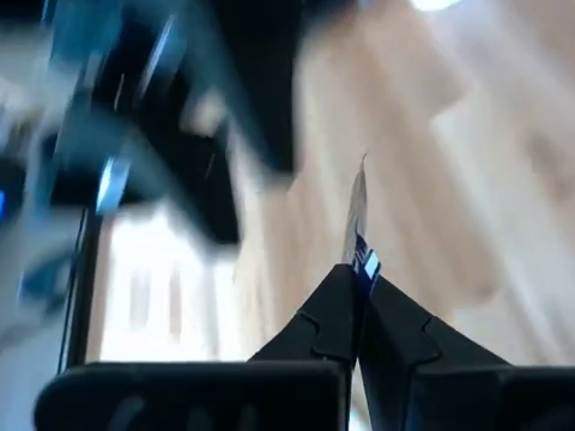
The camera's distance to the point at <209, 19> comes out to 0.11 m.
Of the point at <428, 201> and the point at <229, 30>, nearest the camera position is the point at <229, 30>.
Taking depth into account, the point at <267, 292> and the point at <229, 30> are 0.24 m apart.
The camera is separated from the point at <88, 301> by 0.46 m.
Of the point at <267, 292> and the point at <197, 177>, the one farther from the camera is the point at <267, 292>.
